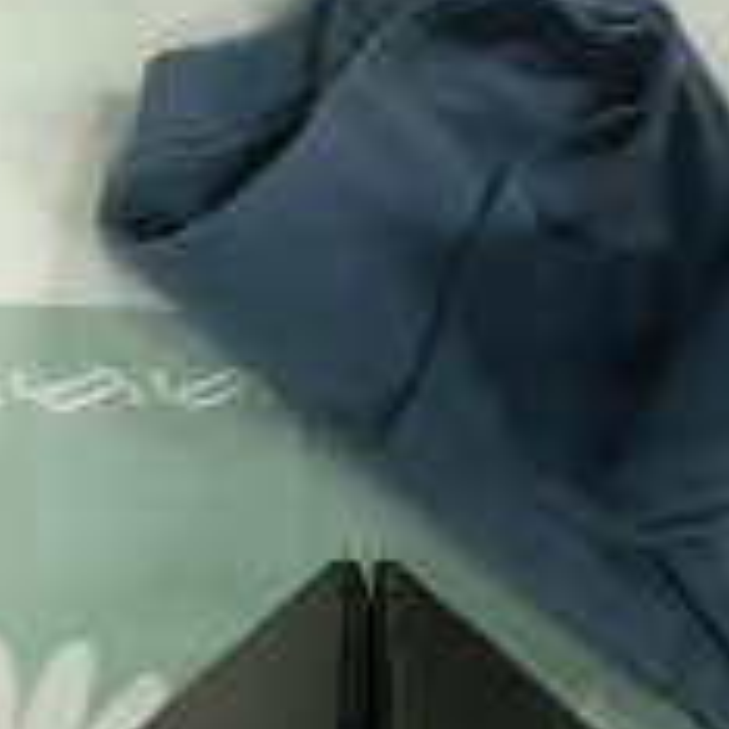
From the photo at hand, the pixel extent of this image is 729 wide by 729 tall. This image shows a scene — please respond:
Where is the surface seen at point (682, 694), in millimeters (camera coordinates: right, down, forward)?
(93, 97, 435)

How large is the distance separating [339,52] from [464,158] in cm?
4.4

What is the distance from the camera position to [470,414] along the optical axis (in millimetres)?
388

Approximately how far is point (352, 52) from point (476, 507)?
4.79 inches

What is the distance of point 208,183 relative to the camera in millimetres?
347

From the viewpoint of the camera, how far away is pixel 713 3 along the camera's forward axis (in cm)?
46.2

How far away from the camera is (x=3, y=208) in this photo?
1.075 feet

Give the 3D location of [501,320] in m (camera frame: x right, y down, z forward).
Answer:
(0.036, -0.011, 0.392)

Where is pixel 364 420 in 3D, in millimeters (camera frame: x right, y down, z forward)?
(0, 14, 375)

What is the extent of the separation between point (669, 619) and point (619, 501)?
4.2 cm

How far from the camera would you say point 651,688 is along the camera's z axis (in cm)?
43.9

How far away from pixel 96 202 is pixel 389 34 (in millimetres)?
85

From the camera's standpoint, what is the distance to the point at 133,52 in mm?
348

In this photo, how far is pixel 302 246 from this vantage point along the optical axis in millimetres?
355

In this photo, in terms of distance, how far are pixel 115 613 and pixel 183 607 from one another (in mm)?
18

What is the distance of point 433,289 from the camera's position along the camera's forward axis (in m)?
0.38

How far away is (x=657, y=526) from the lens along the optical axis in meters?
0.42

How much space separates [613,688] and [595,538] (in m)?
0.05
